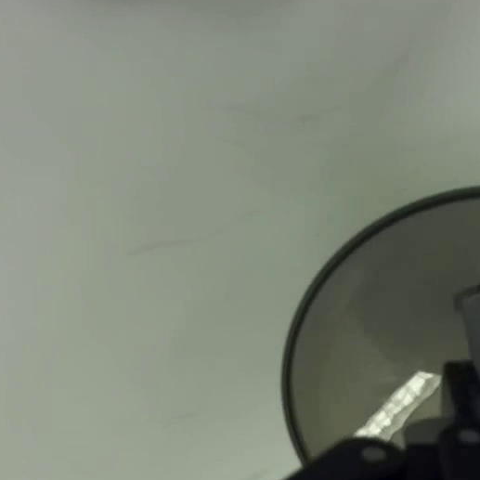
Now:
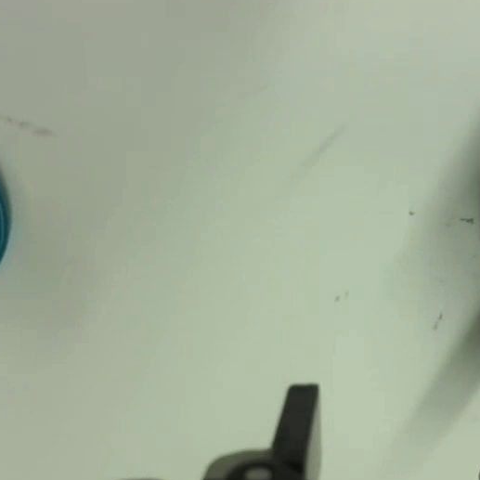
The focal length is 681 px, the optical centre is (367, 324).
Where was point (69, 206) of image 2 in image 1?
out of view
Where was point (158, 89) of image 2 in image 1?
[80, 390]
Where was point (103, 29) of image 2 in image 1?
[37, 325]
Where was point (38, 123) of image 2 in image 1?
out of view
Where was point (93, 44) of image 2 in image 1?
[23, 336]
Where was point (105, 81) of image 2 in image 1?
[28, 370]
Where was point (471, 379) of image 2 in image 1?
out of view
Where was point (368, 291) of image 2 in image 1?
out of view
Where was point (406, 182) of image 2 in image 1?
out of view
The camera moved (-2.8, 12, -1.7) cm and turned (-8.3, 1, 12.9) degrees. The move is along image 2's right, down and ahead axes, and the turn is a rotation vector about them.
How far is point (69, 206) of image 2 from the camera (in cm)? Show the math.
In image 1: out of view, so can't triangulate
Depth by eye ~ 33.3 cm
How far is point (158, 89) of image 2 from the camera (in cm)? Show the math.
In image 1: (80, 390)
Lens distortion: small
Corrected for the turn = (80, 390) rotated by (8.3, -1, -12.9) degrees = (80, 356)
Shift in y = 356 - 89 = 267 px
Pixels from centre = 356 - 324 = 32 px
Depth = (focal length * move down - pixels from centre * move ahead) / shift = (681 * 12 - 32 * (-1.7)) / 267 = (8172 - (-54.4)) / 267 = 8226.4 / 267 = 30.8 cm
